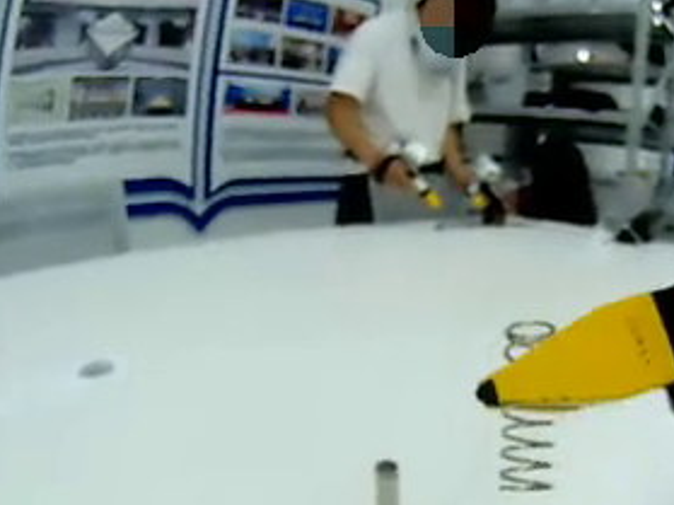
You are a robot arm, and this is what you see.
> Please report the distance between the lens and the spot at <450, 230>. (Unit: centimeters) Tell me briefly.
141.6 cm or so.
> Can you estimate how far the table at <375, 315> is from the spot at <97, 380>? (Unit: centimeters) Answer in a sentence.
The distance is about 34.5 cm.
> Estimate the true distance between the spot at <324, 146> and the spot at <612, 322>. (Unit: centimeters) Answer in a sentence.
That's roughly 273.5 cm.
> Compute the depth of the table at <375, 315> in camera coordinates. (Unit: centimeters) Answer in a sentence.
The table at <375, 315> sits about 63.6 cm away.
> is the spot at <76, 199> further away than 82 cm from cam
Yep
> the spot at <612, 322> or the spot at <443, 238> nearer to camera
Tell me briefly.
Looks like the spot at <612, 322>.
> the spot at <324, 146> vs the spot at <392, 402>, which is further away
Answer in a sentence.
The spot at <324, 146> is more distant.
